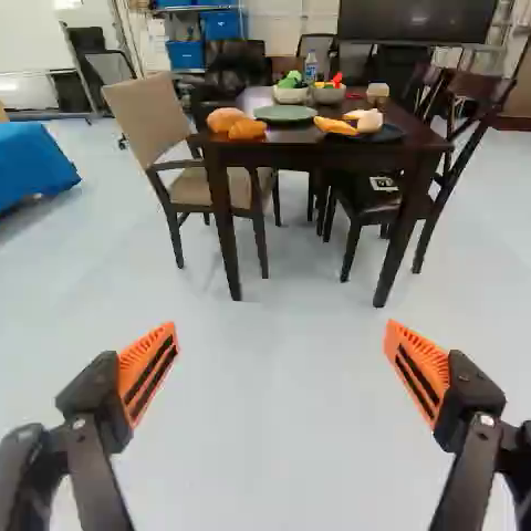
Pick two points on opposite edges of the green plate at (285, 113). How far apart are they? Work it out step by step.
Actual size ≈ 24.1 cm
Edges: (253, 113), (316, 113)
Size in pixels = 316 - 253 = 63 px
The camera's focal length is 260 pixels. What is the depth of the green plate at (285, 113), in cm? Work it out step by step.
Depth = focal length * actual size / size in pixels = 260 * 24.1 / 63 = 99.5 cm
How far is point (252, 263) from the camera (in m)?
1.48
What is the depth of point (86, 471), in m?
0.09
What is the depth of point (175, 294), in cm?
132.5
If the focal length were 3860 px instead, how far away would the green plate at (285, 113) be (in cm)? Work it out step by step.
Depth = focal length * actual size / size in pixels = 3860 * 24.1 / 63 = 1476.6 cm
